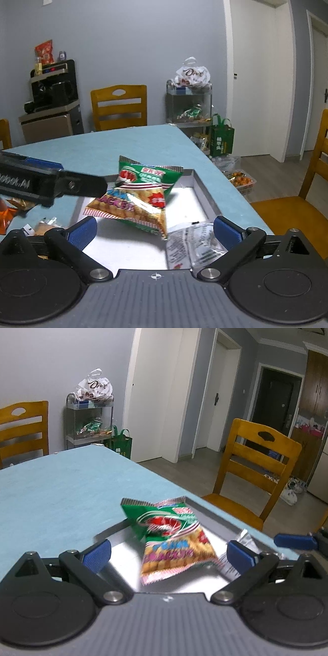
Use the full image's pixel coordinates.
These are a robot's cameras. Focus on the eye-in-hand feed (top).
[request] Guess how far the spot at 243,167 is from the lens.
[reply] around 1915 millimetres
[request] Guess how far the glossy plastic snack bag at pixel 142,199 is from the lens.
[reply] around 228 millimetres
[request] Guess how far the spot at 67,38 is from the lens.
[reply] around 1136 millimetres
